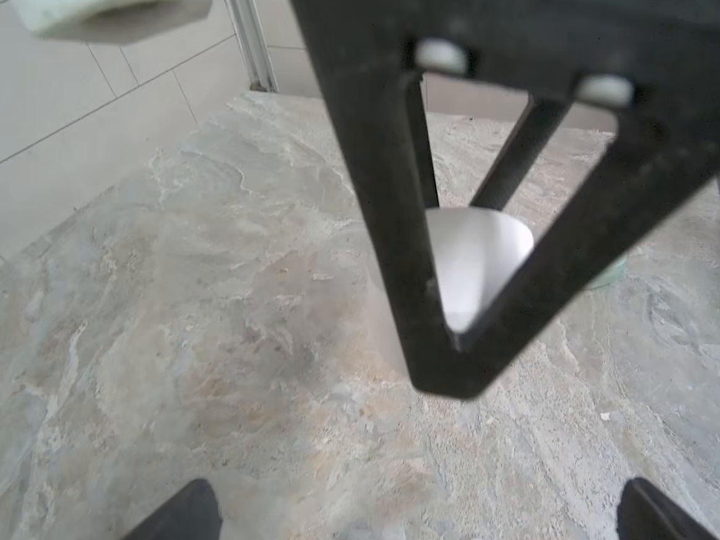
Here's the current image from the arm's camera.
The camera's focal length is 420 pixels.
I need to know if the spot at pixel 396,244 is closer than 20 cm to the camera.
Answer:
yes
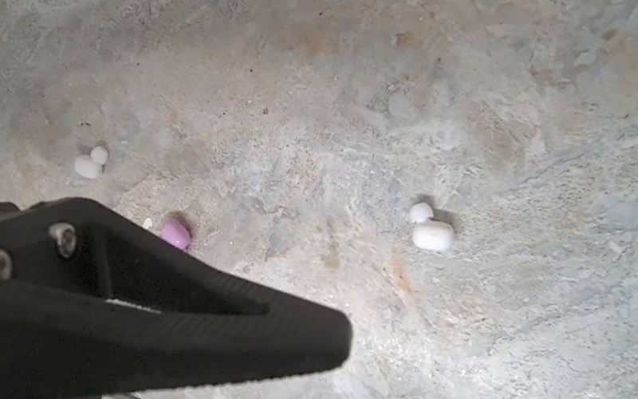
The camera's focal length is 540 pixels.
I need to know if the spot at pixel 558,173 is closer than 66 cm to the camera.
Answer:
yes
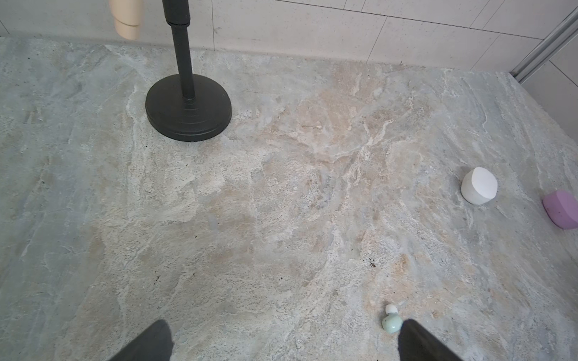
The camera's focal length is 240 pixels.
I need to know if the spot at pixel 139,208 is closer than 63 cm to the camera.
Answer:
yes
